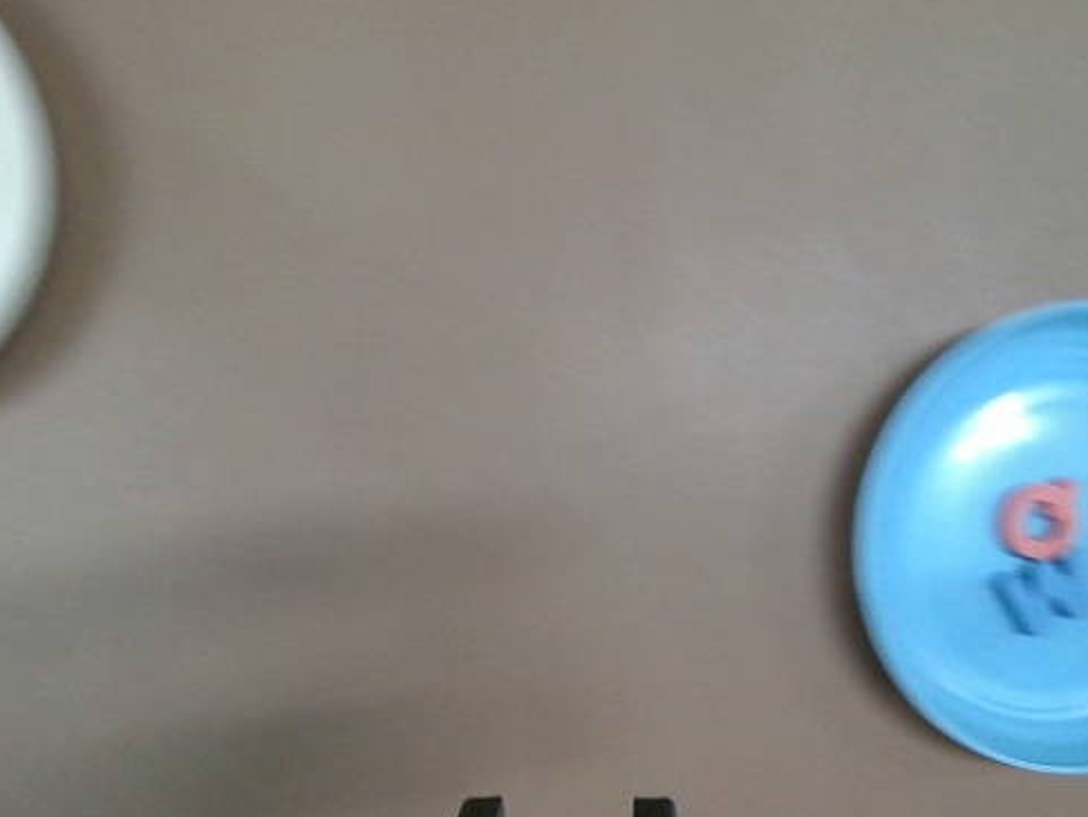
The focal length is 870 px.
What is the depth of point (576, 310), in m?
0.358
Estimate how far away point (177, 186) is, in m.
0.340
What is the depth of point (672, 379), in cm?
36.3
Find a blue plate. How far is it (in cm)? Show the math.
Location: (1080, 533)
Endpoints: (1083, 303), (1083, 773)
Size in pixels = 773 − 303 = 470 px
Real size ≈ 19.9 cm
Distance = focal length × real size ÷ size in pixels = 870 × 19.9 ÷ 470 = 36.8 cm
